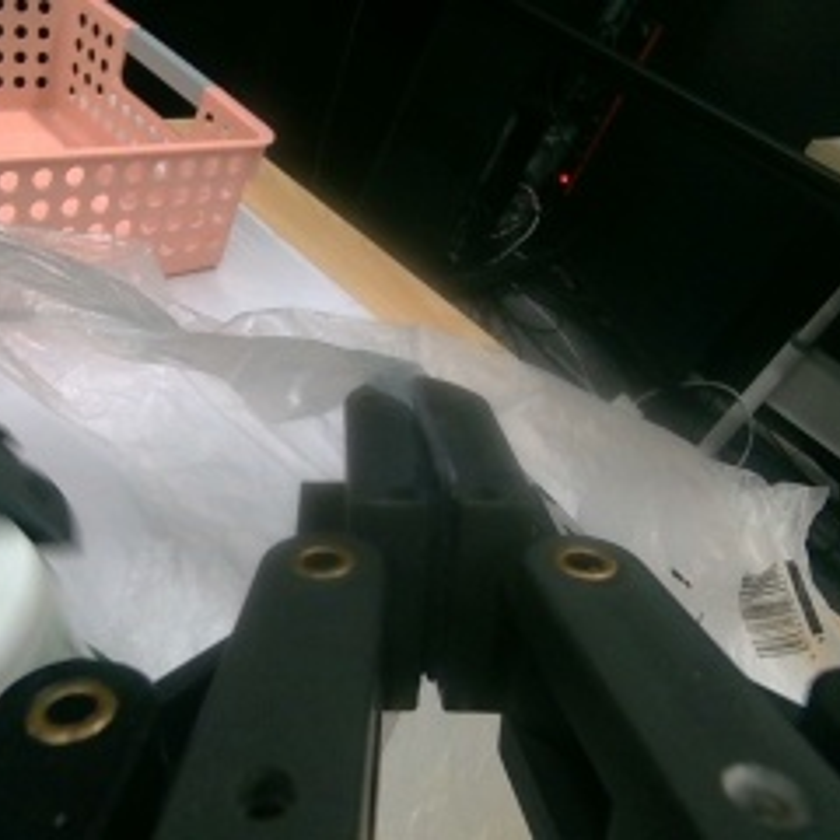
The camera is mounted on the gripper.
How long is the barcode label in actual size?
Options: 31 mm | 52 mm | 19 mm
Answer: 31 mm
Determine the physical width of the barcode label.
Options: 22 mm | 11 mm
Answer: 22 mm
